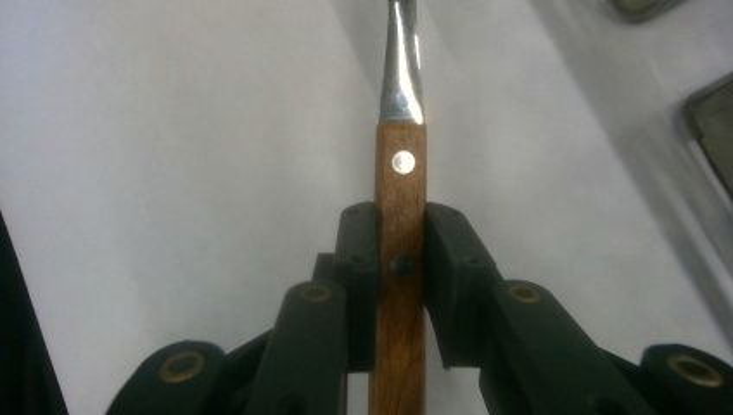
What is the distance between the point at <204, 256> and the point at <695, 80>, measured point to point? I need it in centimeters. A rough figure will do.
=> ~19cm.
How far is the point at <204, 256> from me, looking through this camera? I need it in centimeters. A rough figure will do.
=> ~14cm.
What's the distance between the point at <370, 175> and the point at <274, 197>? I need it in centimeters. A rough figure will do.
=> ~4cm.
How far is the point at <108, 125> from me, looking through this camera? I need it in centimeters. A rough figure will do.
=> ~15cm.
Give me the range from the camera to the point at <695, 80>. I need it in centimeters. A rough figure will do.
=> ~13cm.
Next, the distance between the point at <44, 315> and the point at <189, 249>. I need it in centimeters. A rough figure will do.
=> ~6cm.
